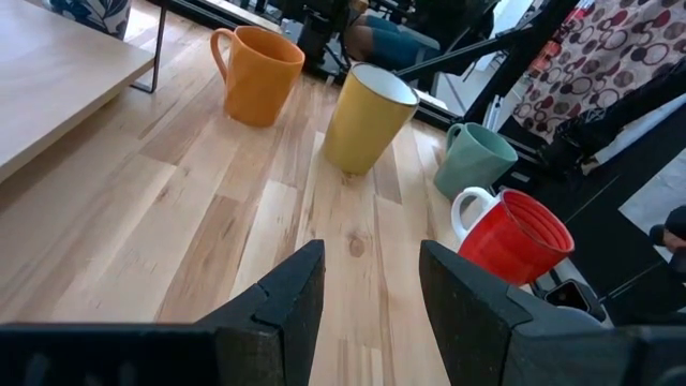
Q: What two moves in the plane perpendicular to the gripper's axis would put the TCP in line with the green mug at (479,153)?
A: Right 17.3 centimeters; down 5.2 centimeters
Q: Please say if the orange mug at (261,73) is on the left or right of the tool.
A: Left
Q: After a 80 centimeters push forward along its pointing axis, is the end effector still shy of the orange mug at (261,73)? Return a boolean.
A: False
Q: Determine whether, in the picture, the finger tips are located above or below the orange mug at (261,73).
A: Below
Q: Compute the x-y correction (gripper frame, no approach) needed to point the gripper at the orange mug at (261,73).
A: Left 10.9 centimeters; up 5.2 centimeters
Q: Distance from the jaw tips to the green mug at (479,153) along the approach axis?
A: ~37.2 centimeters
